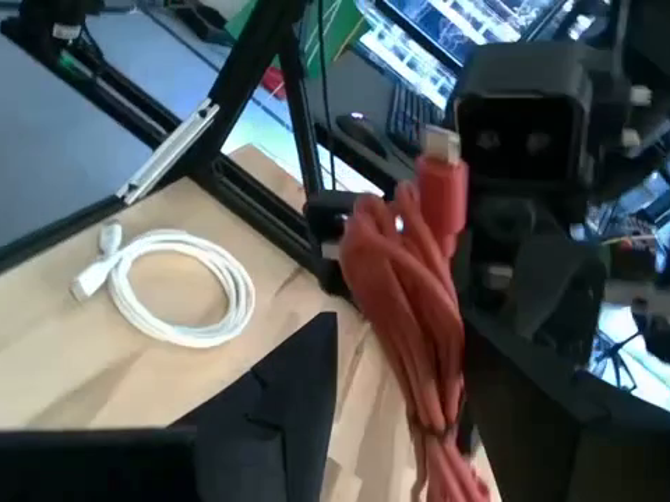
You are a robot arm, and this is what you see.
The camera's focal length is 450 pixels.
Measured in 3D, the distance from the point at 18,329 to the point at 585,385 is 40.0 centimetres.
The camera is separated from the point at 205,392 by 40.4 centimetres.
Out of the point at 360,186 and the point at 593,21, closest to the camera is the point at 593,21.
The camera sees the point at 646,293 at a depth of 15.6 centimetres.
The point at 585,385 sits 6.6 centimetres from the camera.
